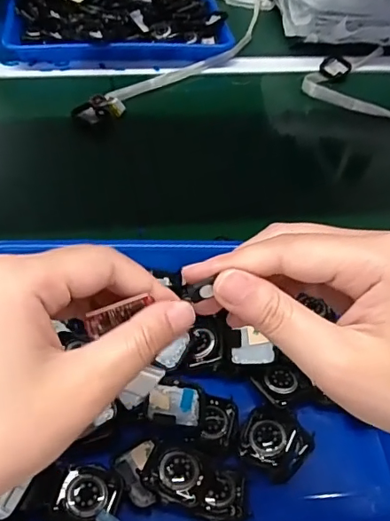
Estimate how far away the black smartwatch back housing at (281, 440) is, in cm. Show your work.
Endpoints: (243, 422), (303, 462)
Physical span ≈ 4.9 cm
Span in the image = sqrt((303 - 243)^2 + (462 - 422)^2) = 72 px
Focal length ≈ 490 px
Distance = focal length * physical span / span in the image = 490 * 4.9 / 72 = 33.3 cm
